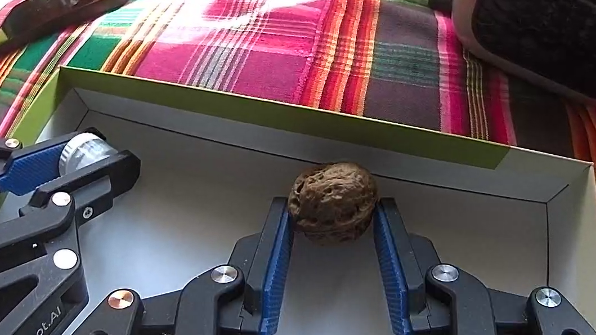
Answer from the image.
the walnut at pixel x=331, y=199 est. width ... 2.9 centimetres
